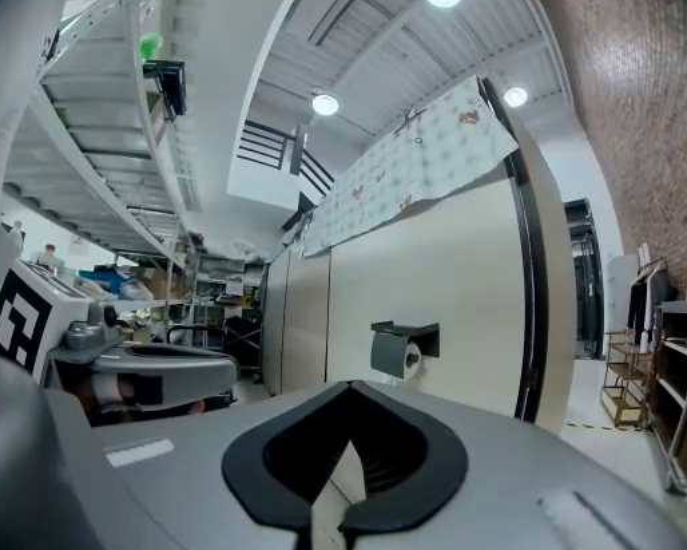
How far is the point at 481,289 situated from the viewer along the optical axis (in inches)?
16.41

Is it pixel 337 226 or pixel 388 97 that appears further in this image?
pixel 388 97

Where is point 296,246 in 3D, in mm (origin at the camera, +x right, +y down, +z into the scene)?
(-406, -242, 1694)

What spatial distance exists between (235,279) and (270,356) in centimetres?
195.7

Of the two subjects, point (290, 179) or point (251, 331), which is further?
point (290, 179)

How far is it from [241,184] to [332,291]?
8.509 feet

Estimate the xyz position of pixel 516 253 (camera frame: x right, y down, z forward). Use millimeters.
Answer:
(374, -49, 355)

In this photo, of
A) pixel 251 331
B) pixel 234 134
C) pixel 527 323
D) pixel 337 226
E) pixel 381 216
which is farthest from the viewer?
pixel 251 331

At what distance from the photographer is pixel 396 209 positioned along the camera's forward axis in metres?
0.671

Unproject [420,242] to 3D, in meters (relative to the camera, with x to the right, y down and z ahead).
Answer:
(0.237, -0.100, 0.595)

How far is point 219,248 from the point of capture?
3.305m

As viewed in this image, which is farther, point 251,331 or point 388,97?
point 388,97

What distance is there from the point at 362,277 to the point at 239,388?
2340 mm

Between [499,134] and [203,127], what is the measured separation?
7.664 ft

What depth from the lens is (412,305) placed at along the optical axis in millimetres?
593

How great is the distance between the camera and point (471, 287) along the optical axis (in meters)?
0.441

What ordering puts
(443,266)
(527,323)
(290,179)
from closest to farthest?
(527,323), (443,266), (290,179)

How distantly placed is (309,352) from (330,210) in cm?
89.3

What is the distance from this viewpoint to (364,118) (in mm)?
4659

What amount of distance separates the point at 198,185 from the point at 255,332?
7.534 ft

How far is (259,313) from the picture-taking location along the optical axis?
2.774 m

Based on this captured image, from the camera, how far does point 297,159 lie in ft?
10.866

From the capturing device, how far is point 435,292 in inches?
20.89
